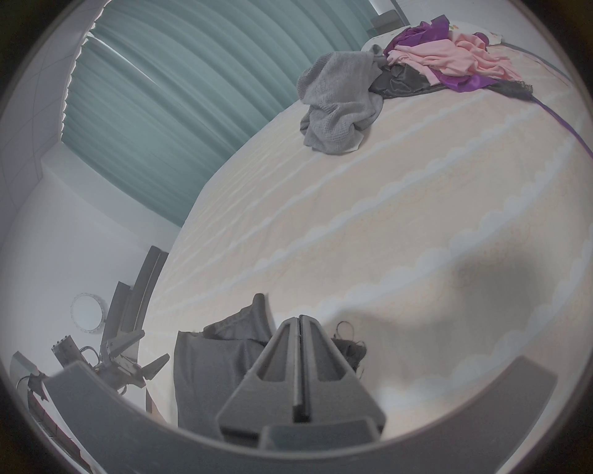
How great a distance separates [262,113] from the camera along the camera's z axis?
3.690 ft

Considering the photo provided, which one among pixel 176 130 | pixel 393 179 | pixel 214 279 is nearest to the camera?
pixel 393 179

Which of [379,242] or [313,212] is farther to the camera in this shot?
[313,212]

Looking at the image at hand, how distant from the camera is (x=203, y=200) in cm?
83.1

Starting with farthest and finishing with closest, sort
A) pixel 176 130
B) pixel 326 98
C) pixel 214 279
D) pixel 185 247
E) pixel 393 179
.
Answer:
pixel 176 130 > pixel 185 247 > pixel 214 279 > pixel 326 98 > pixel 393 179

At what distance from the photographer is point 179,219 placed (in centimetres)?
204.1

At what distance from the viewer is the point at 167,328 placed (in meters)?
0.33

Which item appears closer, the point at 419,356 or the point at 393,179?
the point at 419,356

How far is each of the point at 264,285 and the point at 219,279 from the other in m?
0.12

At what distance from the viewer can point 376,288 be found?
108 mm

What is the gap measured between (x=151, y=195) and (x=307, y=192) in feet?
8.06

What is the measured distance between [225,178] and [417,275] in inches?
33.11

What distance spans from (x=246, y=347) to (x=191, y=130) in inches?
69.39

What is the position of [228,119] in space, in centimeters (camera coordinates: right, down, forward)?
(-58.8, -102.5, 112.9)

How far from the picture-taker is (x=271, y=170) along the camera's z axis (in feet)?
1.15

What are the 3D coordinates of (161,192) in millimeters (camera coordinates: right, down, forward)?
(-1724, -579, 1634)

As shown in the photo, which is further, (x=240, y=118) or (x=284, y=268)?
(x=240, y=118)

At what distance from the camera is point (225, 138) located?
126.5 cm

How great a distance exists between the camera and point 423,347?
70mm

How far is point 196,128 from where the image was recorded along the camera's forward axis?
1146 millimetres

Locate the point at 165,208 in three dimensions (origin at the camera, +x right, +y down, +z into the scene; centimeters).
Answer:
(-183.6, -41.3, 184.1)

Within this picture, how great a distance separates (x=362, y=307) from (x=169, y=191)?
2.34 m

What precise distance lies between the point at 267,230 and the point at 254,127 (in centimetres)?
140.6
